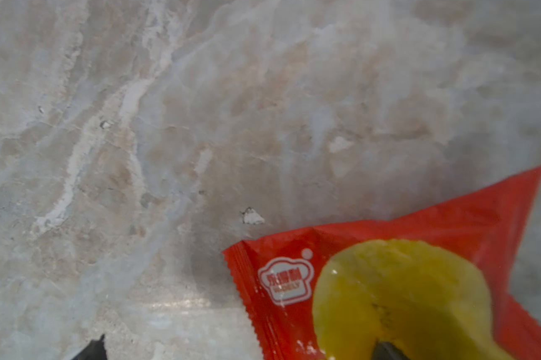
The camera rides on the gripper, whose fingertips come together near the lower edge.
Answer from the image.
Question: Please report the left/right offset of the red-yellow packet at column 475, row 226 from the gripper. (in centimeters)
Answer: That's 7.3 cm to the right.

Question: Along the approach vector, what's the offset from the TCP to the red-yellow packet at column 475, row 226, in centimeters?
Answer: 1.1 cm along the approach axis.

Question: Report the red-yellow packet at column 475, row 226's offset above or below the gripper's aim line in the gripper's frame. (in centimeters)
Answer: Move 4.2 cm up.

